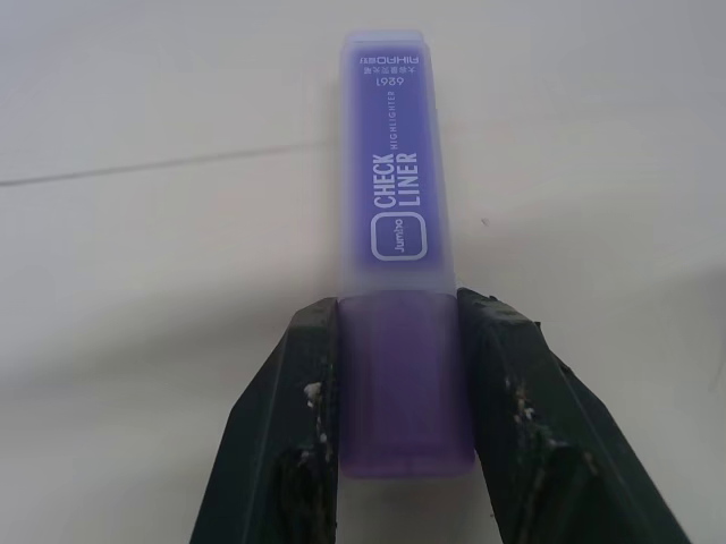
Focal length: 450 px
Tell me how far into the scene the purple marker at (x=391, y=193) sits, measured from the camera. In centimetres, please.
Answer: Approximately 10.6 cm.
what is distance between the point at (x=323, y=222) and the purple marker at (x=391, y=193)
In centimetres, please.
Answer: Approximately 2.1 cm.
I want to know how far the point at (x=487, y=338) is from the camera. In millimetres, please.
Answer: Approximately 75 mm.
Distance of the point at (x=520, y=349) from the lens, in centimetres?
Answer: Approximately 7.0 cm.
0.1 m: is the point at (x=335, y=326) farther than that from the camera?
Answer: No.
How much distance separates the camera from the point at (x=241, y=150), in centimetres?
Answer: Approximately 13.4 cm.
